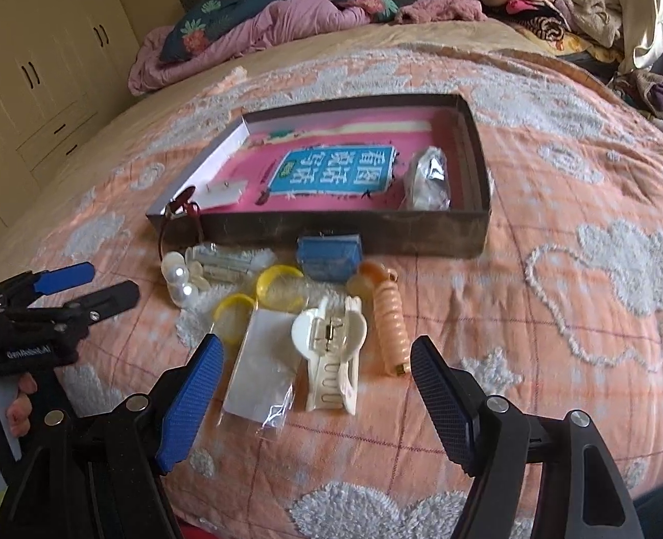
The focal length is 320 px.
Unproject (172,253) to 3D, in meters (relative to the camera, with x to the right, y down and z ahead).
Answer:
(-0.128, -0.013, 0.231)

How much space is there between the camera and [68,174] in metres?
0.75

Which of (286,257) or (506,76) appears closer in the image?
(286,257)

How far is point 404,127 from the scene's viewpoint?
0.34 m

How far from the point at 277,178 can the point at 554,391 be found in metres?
0.30

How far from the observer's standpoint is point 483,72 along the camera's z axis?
18.15 inches

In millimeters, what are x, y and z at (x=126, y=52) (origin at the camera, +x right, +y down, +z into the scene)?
(-1791, -1915, 1818)

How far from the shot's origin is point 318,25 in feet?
3.74

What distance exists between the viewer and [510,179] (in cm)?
23.9

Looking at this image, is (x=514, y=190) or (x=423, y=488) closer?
(x=423, y=488)

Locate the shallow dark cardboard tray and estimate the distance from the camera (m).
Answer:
(344, 228), 0.213 m

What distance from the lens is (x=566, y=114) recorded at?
0.31 metres

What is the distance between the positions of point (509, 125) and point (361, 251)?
0.27 meters

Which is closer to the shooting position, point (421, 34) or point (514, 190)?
point (514, 190)

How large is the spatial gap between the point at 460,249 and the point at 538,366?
0.09 metres

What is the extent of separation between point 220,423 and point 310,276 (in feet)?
0.39

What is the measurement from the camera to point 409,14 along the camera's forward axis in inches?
38.43

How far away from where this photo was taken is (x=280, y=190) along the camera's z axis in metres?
0.30
